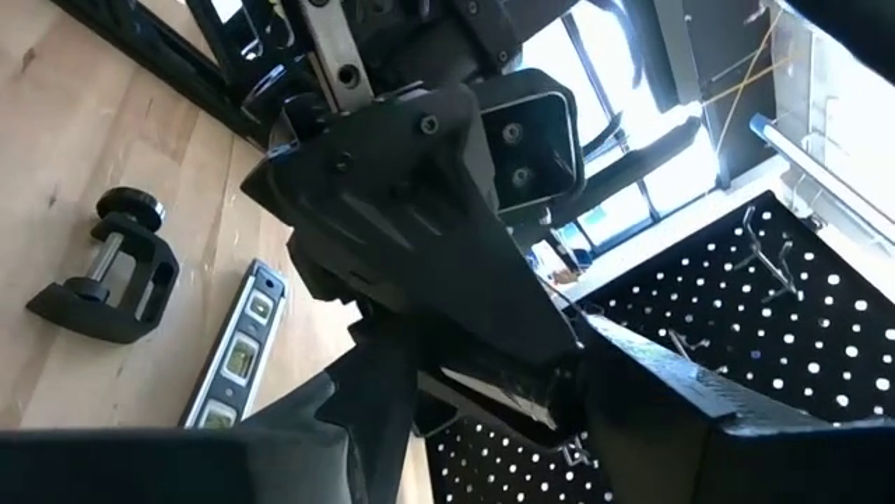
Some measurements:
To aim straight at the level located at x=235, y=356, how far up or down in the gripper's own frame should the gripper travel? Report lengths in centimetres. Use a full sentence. The up/down offset of the level located at x=235, y=356 from the tool axis, in the tool frame, is 14.1 cm down.
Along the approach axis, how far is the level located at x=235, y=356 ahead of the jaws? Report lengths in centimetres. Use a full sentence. The fingertips would come level with the level located at x=235, y=356 after a forward move of 20.1 cm.
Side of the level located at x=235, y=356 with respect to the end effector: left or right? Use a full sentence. To bring the tool in line with the level located at x=235, y=356, nudge it left.
